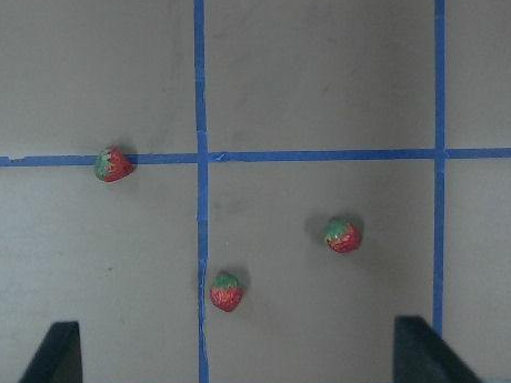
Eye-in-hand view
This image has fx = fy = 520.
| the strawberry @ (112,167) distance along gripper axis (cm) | 32.3 |
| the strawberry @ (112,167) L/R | left |
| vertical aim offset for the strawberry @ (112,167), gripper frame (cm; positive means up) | 0.4 |
